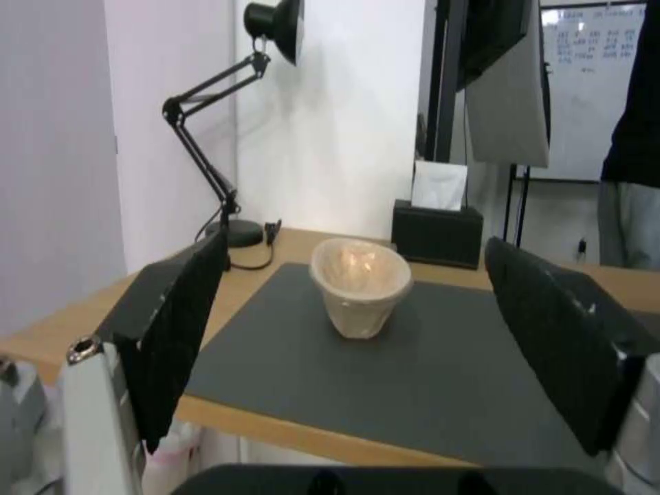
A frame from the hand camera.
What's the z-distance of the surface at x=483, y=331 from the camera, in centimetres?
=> 50.7 centimetres
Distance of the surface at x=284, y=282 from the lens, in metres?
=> 0.645 metres
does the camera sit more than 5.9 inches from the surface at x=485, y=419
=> yep
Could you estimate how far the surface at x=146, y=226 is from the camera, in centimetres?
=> 108.4 centimetres
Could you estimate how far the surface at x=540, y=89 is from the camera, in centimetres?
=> 159.7 centimetres
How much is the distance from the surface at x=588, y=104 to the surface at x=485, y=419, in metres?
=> 2.682 metres
